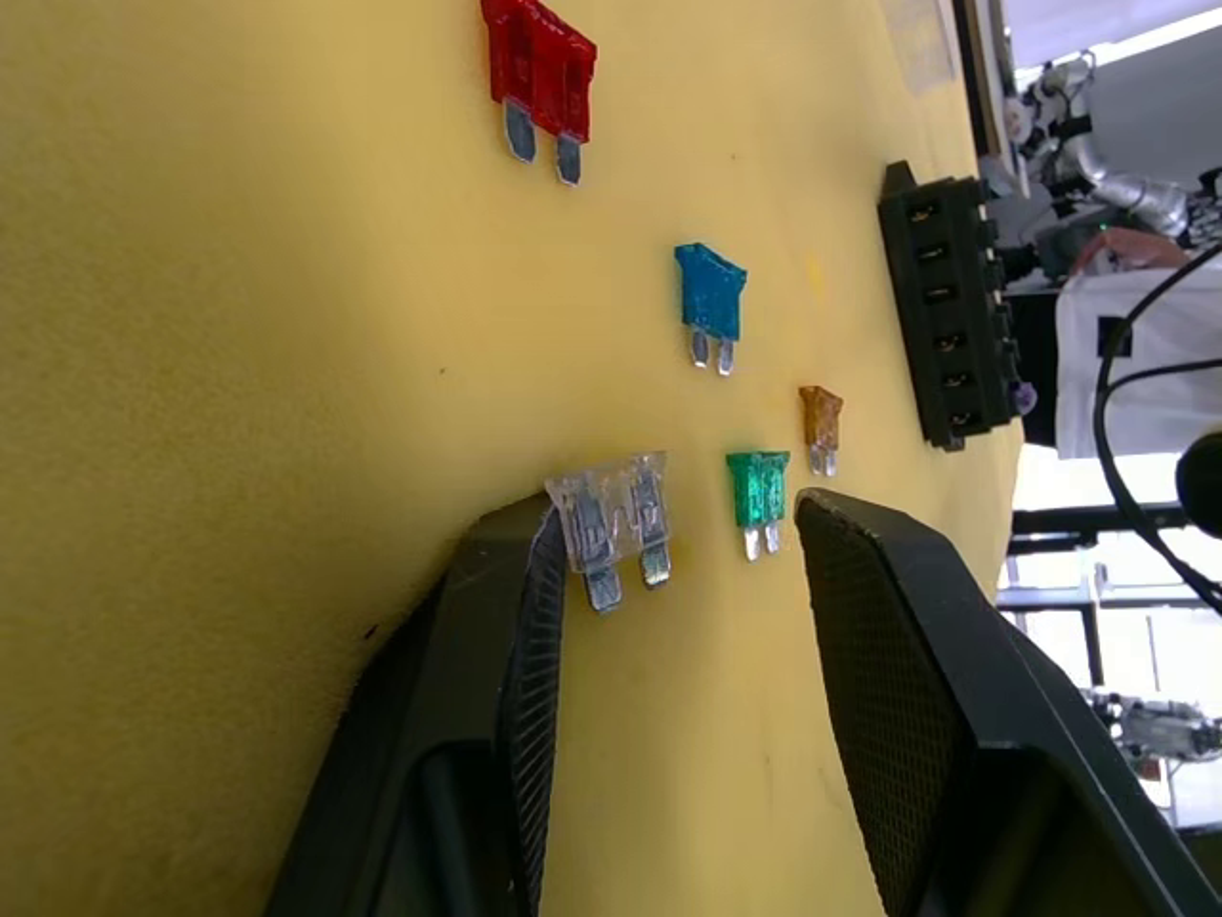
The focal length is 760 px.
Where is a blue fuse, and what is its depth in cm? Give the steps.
Pixel: (715, 281)
Edge pixels: (708, 249), (723, 374)
Size in the image = √((723 - 708)² + (374 - 249)²) = 126 px
Actual size ≈ 2.2 cm
Depth = focal length · actual size / size in the image = 760 · 2.2 / 126 = 13.3 cm
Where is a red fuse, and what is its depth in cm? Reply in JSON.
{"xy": [541, 56], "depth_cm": 9.8}
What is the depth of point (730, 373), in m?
0.140
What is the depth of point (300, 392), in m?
0.067
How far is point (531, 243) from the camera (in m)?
0.097
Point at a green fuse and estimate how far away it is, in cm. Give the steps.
Pixel: (757, 472)
Edge pixels: (757, 453), (757, 558)
Size in the image = 558 - 453 = 105 px
Actual size ≈ 1.9 cm
Depth = focal length · actual size / size in the image = 760 · 1.9 / 105 = 13.8 cm
